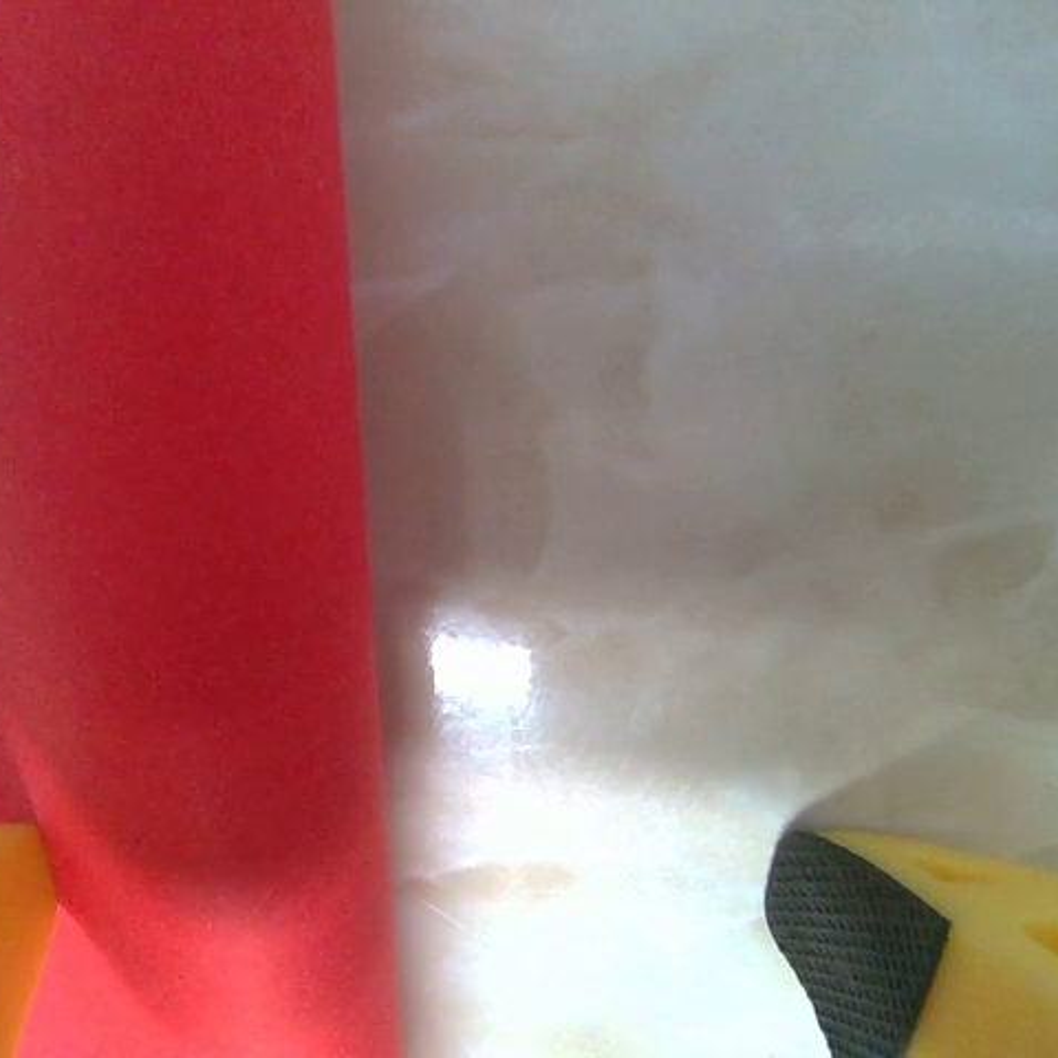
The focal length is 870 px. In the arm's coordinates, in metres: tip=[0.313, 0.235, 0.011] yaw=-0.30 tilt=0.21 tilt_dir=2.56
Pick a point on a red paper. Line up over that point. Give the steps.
Red paper: pixel (51, 397)
Where the gripper would land: (438, 840)
Offset right in the image ≈ -0.031 m
Offset up in the image ≈ 0.052 m
Image right, in the arm's axes = (cos(yaw), sin(yaw)) = (cos(-0.30), sin(-0.30)) = (0.955, -0.296)
Image up, in the arm's axes = (-sin(yaw), cos(yaw)) = (0.296, 0.955)
Move = offset right · image right + offset up · image up = -0.031 · (0.955, -0.296) + 0.052 · (0.296, 0.955) = (-0.014, 0.059) m
Goal = tip + move = (0.313, 0.235) + (-0.014, 0.059) = (0.299, 0.294) m
Distance to move = √((-0.014)² + 0.059²) = 0.061 m
Already lined up (within 0.02 m)? 0.061 ≥ 0.02, so no
